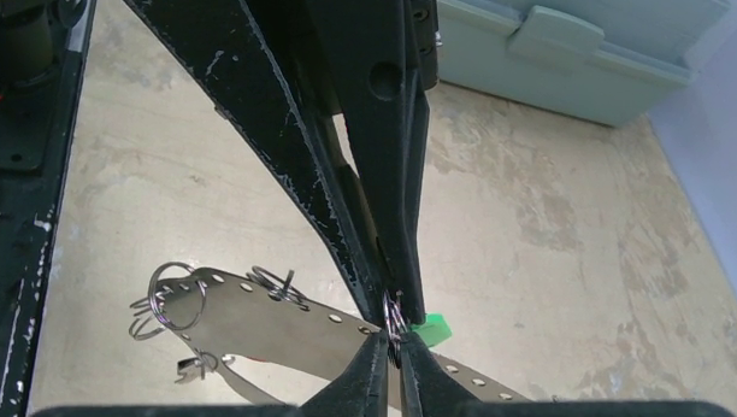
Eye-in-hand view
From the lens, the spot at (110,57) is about 47.4cm away.
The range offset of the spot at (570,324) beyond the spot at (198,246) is 8.2cm.
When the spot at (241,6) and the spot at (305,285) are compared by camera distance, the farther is the spot at (305,285).
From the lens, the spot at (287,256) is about 42.7cm away.
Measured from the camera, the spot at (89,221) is 38.9cm away.
